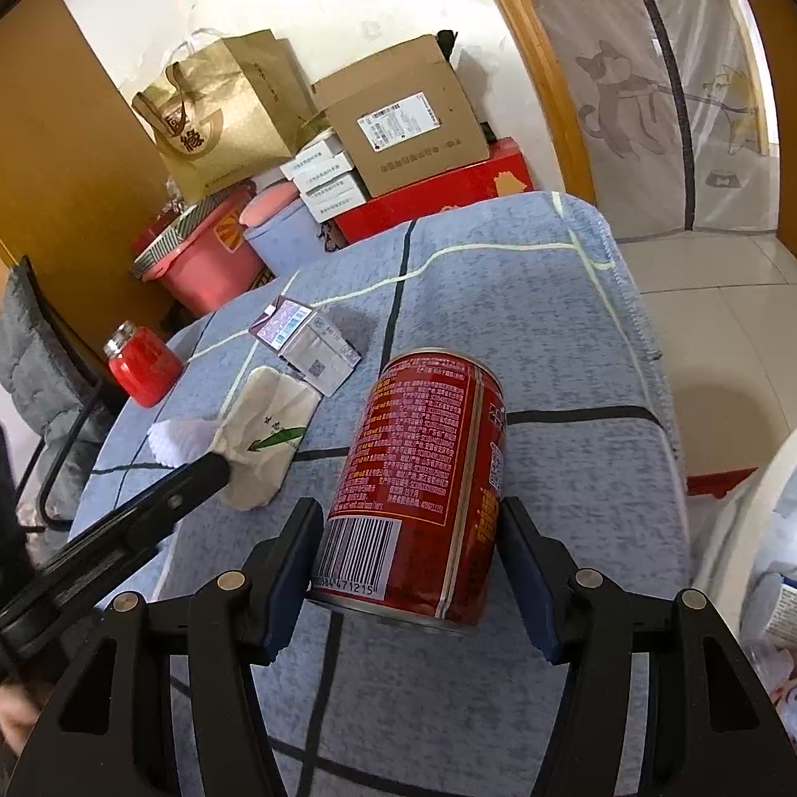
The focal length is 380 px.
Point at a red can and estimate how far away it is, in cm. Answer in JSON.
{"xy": [406, 549], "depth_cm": 8.8}
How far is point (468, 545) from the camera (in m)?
0.092
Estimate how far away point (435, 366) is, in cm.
11.9
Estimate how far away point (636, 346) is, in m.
0.190
